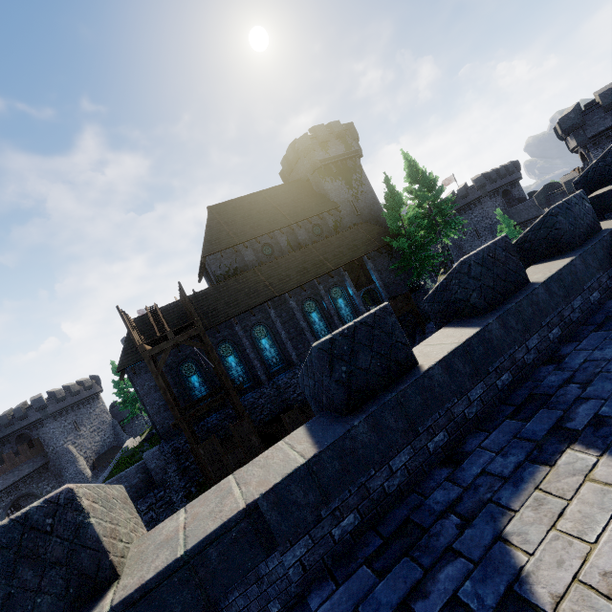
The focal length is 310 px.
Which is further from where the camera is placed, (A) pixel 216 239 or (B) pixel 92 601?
(A) pixel 216 239

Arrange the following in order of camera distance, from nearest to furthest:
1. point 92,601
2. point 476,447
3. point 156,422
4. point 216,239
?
point 92,601 → point 476,447 → point 156,422 → point 216,239

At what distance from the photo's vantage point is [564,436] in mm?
3340

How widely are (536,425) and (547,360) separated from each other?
67.9 inches

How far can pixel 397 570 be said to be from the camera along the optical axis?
9.11ft

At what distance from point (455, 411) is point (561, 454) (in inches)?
44.6

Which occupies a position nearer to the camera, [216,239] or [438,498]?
[438,498]

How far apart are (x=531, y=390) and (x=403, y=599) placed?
3.24 metres

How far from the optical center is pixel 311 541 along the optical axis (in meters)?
3.13

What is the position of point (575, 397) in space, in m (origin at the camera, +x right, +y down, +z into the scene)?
(3.36, 1.14, 3.82)

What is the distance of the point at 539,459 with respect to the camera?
10.5 feet

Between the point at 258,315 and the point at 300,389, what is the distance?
693 centimetres

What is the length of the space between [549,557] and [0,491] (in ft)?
183

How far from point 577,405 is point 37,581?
18.9 ft

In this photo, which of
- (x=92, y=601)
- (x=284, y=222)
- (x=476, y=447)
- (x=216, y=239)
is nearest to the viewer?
(x=92, y=601)

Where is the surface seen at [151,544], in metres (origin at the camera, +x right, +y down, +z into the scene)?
(-1.57, 2.43, 3.12)

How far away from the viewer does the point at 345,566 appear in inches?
121

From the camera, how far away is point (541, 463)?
124 inches

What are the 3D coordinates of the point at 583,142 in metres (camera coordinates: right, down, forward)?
(27.21, -16.06, 29.97)

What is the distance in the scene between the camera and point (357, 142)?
3488 centimetres

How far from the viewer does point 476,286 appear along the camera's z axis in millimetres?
4988

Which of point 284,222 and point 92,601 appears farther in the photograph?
point 284,222

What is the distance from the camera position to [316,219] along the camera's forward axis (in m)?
32.1
